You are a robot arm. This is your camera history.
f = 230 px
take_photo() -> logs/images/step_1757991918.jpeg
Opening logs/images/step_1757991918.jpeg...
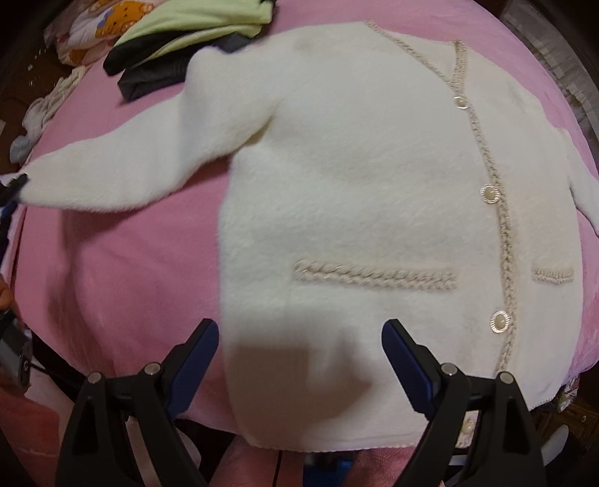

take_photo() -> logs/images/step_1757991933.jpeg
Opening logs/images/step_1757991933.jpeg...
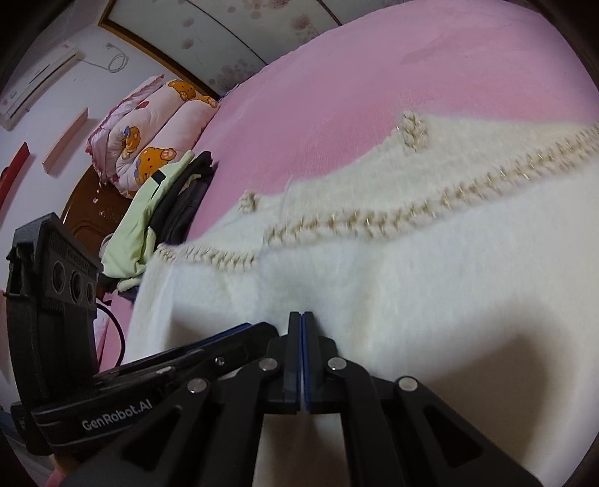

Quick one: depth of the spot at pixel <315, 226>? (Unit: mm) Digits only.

153

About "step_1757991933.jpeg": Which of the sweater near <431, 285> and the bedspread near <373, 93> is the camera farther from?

bedspread

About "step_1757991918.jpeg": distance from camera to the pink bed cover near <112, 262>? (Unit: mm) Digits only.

206

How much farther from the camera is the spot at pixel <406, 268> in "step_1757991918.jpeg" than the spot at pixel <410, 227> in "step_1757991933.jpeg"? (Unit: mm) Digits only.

60

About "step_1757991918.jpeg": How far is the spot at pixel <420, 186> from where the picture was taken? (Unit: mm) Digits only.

185

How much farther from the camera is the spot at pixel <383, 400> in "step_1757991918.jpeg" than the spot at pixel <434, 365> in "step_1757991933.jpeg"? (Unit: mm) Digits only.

89

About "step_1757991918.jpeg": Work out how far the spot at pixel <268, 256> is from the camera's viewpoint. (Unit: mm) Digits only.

190

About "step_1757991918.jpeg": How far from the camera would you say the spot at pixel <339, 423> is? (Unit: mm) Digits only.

179

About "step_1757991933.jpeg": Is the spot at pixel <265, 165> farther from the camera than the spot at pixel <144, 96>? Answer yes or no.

no

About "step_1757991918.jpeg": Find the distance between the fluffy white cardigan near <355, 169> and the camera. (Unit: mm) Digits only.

191

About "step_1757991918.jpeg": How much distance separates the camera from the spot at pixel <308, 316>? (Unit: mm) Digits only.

186

